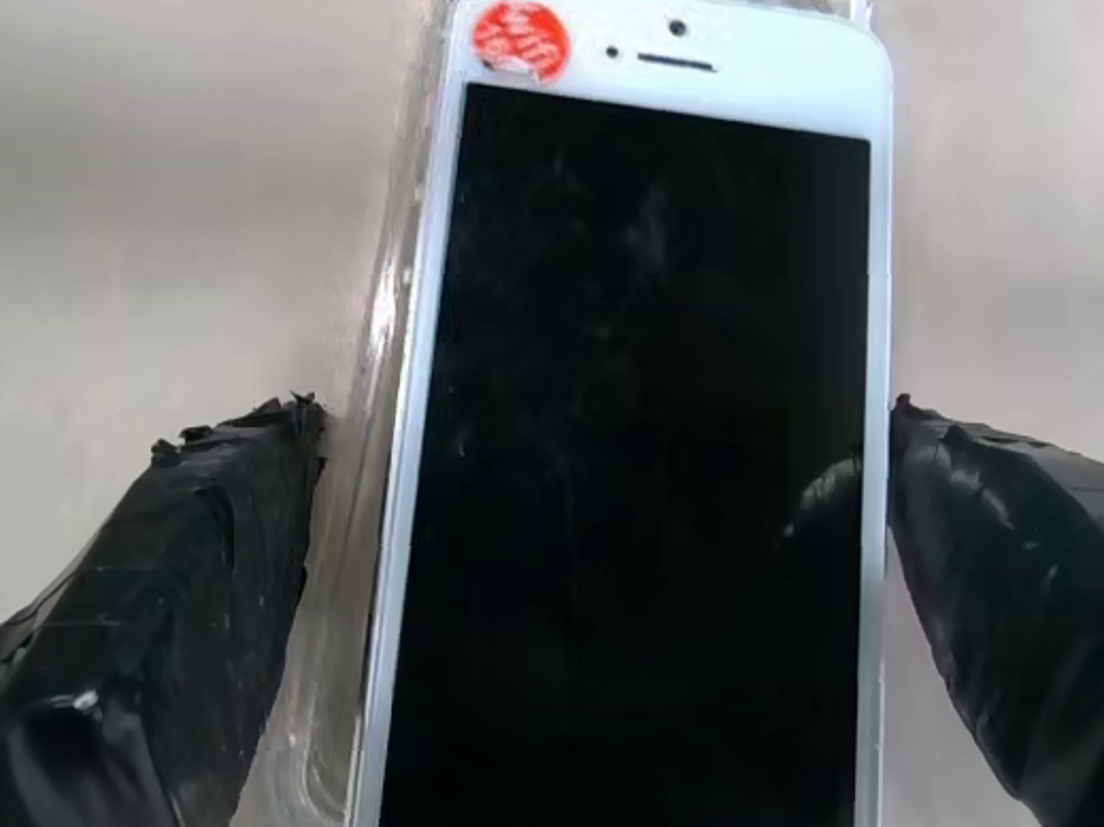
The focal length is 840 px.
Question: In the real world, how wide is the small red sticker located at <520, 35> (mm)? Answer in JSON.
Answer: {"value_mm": 11}

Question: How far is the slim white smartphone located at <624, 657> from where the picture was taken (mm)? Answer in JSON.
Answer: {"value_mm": 88}

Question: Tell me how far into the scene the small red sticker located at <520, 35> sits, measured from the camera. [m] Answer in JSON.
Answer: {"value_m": 0.098}

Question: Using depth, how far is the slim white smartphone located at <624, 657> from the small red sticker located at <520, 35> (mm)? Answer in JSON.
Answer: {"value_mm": 71}

